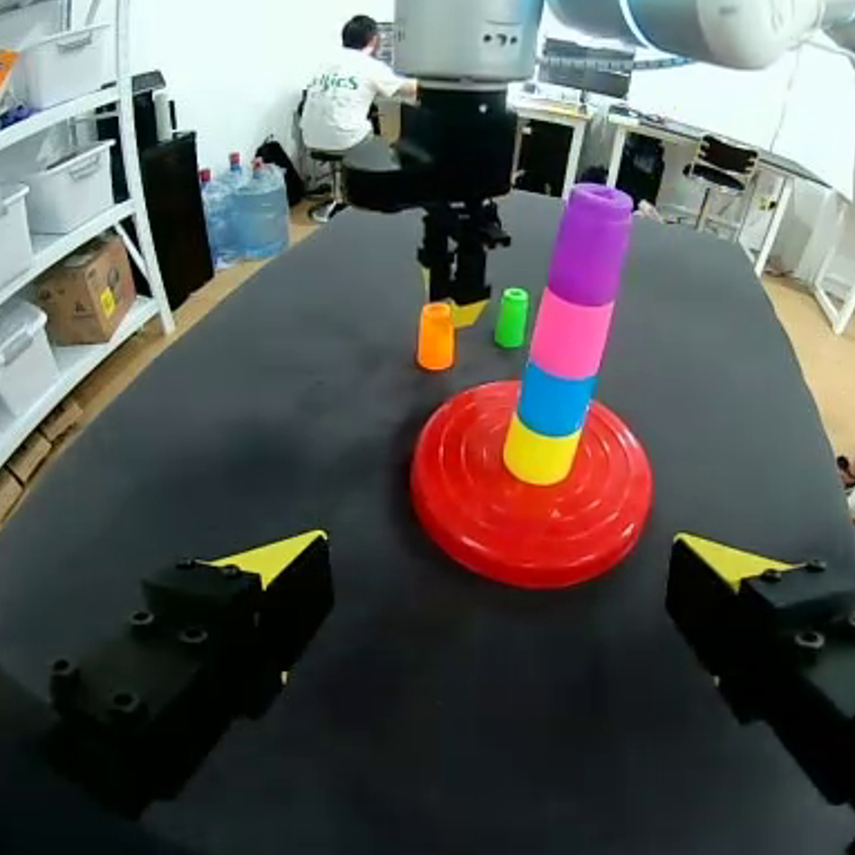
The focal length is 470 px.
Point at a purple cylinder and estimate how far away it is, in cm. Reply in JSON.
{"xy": [594, 233], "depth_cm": 20.9}
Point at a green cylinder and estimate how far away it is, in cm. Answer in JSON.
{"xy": [513, 301], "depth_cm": 44.0}
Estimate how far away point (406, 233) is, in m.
0.664
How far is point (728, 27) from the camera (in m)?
0.186
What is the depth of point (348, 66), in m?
1.888
